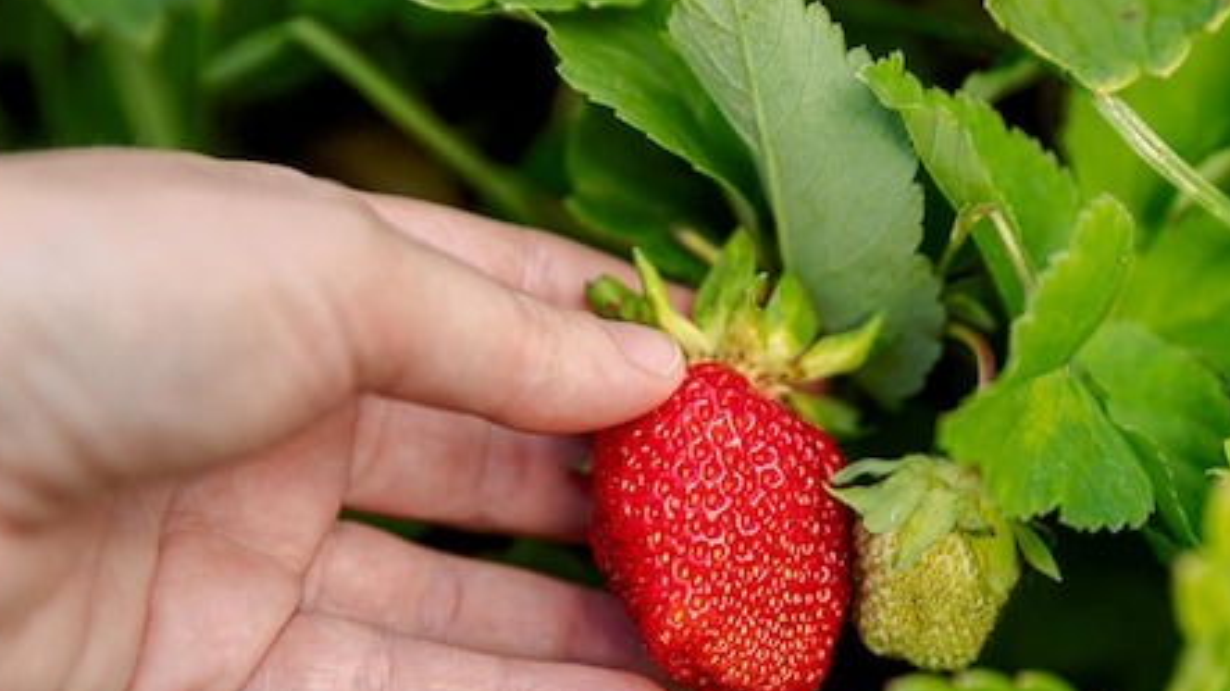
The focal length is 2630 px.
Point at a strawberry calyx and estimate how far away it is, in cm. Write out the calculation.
Location: (751, 328)
Opposite edges: (601, 278), (853, 370)
Size in the image = √((853 - 601)² + (370 - 278)²) = 268 px
Real size ≈ 3.6 cm
Depth = focal length × real size / size in the image = 2630 × 3.6 / 268 = 35.3 cm
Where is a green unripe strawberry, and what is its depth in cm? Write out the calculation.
Location: (931, 559)
Opposite edges: (906, 459), (959, 667)
Size in the image = √((959 - 906)² + (667 - 459)²) = 215 px
Real size ≈ 2.7 cm
Depth = focal length × real size / size in the image = 2630 × 2.7 / 215 = 33.0 cm
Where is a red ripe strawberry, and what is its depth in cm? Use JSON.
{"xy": [726, 539], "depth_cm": 33.4}
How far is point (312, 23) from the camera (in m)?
0.43
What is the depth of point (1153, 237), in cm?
38.3
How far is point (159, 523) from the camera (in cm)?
34.9
